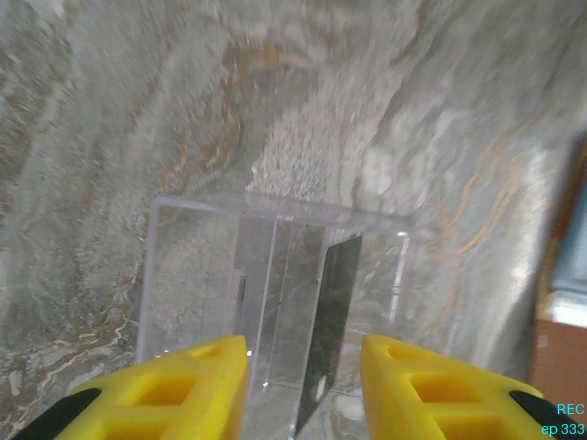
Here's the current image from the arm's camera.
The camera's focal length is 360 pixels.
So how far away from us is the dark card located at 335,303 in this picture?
Maybe 20 cm.

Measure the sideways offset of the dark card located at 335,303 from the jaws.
Best guess: 2 cm to the right.

